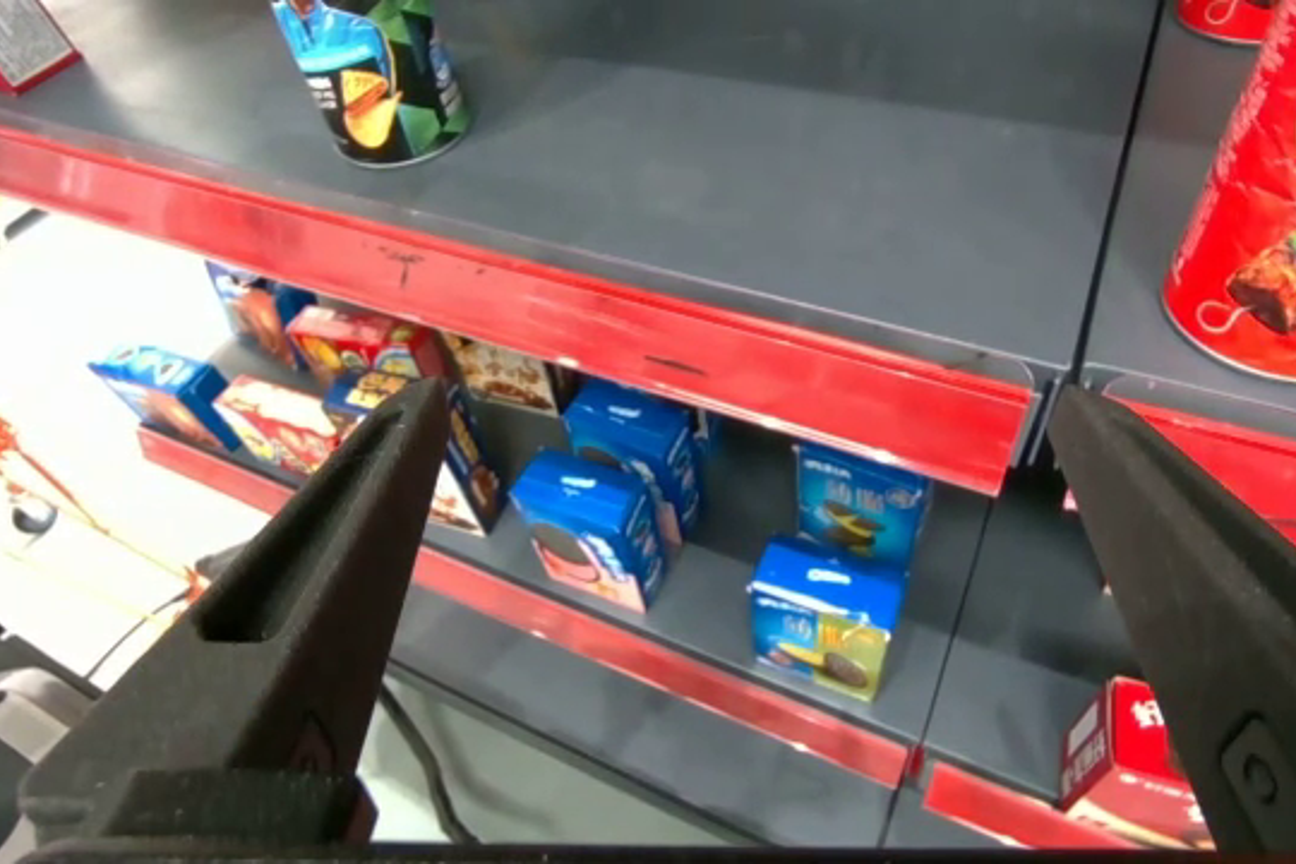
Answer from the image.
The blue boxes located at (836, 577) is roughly 10 centimeters across.
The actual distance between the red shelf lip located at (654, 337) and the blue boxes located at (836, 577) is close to 29 centimeters.
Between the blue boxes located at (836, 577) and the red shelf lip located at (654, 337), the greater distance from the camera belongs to the blue boxes.
